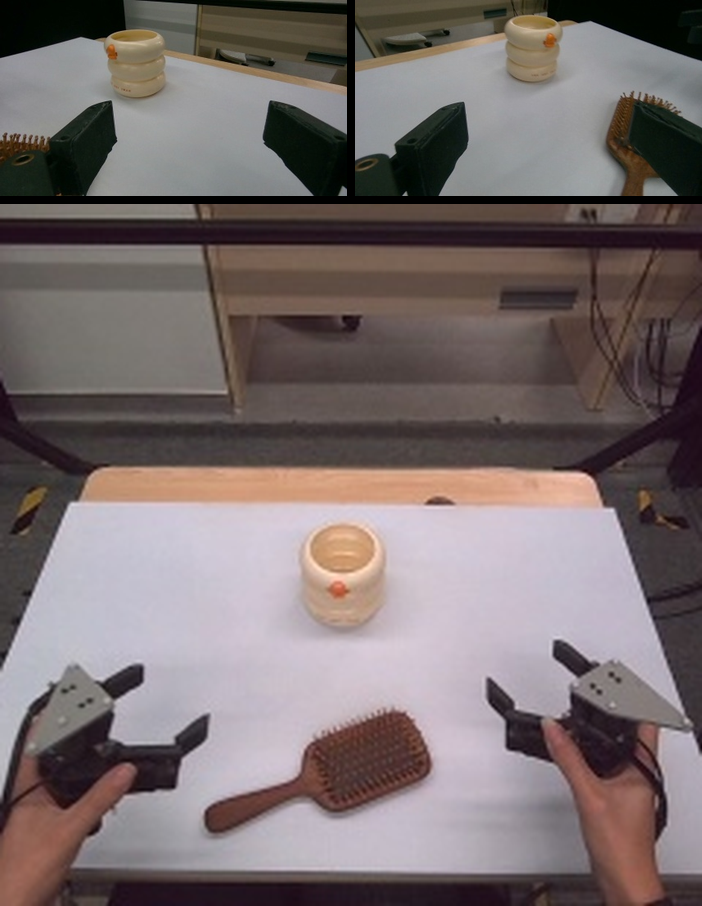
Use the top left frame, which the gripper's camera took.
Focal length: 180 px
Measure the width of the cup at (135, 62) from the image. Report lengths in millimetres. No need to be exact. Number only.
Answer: 96
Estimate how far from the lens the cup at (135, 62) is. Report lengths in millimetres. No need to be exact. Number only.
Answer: 277
